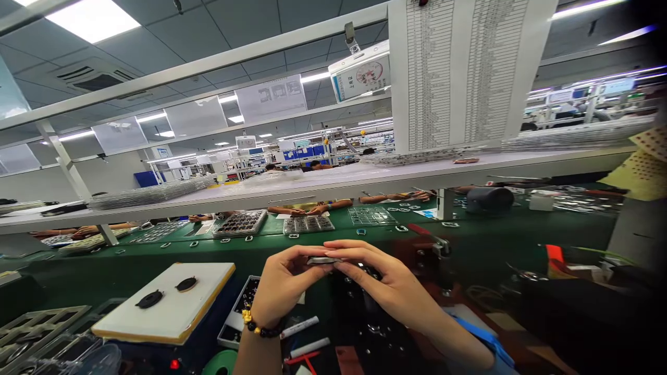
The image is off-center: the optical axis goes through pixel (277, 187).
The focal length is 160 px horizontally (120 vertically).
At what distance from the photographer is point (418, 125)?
28.4 centimetres

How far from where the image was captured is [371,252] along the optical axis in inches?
8.20

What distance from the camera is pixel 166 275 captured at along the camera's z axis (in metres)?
0.471

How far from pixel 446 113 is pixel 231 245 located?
975mm

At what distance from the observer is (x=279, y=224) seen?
3.504 ft

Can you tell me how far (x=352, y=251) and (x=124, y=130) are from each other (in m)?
1.234

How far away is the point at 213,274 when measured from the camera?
44.7cm

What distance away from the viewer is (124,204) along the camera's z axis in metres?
0.548

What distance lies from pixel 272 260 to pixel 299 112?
801 mm

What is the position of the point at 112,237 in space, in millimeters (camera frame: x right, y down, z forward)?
(-1181, 477, 1164)

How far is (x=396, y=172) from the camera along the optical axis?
399 mm

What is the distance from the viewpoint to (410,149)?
30.6 cm

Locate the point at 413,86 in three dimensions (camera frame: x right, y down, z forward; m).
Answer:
(0.224, -0.219, 0.265)

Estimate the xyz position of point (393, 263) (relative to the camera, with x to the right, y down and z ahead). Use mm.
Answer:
(142, 124, 198)

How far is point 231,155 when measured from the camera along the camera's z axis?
11.849 ft
